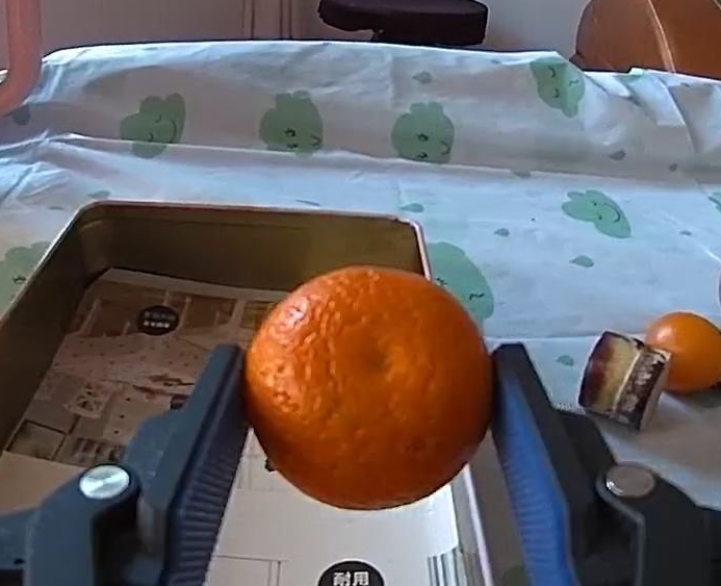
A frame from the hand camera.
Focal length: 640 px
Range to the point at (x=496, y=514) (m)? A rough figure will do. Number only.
0.20
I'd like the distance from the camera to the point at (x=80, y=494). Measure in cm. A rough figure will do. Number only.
8
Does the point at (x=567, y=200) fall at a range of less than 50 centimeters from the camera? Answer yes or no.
yes
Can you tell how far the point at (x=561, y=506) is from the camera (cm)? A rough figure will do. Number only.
8
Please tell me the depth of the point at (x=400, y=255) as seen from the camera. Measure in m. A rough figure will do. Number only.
0.27
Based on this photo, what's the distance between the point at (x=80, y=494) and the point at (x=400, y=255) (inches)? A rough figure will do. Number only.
8
